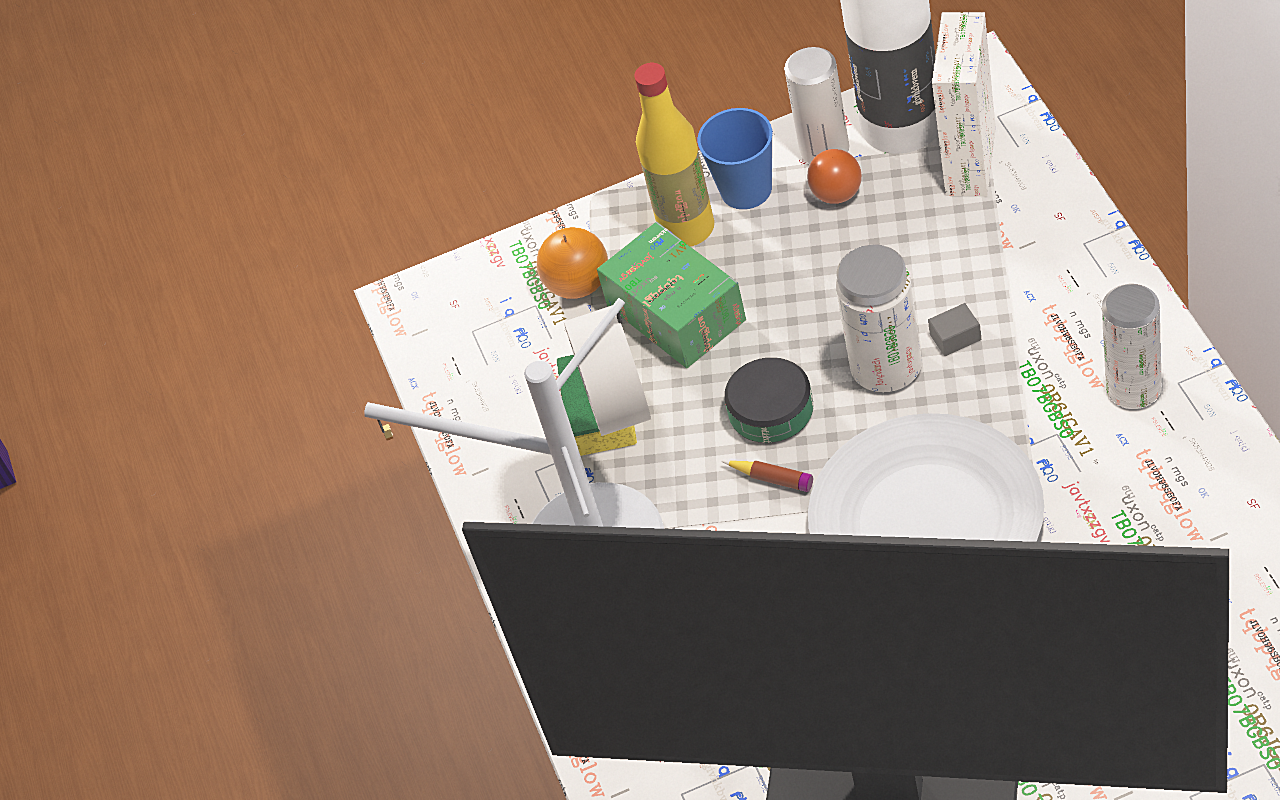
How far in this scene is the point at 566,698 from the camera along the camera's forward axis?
7.336 feet

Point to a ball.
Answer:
(834, 176)

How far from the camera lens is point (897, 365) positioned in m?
2.563

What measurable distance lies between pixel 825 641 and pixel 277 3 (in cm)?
225.3

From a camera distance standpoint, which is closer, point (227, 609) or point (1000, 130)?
point (1000, 130)

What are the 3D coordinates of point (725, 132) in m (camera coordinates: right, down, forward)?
(0.089, -0.280, 2.764)

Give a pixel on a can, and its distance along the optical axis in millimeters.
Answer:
(769,400), 2576 millimeters

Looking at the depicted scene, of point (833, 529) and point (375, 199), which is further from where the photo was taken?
point (375, 199)

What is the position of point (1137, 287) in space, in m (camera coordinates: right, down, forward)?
(0.463, -0.105, 2.458)

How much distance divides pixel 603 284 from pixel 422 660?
79.3cm

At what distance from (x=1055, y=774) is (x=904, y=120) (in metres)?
0.809

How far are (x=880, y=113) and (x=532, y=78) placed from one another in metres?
1.227

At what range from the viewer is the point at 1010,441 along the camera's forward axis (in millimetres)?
2513

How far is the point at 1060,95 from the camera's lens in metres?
3.687

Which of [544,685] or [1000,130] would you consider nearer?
[544,685]

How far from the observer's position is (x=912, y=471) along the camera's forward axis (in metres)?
2.534

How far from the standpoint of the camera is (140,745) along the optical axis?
3.303 metres

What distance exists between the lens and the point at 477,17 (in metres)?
3.982

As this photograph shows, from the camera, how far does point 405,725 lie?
325.4 cm
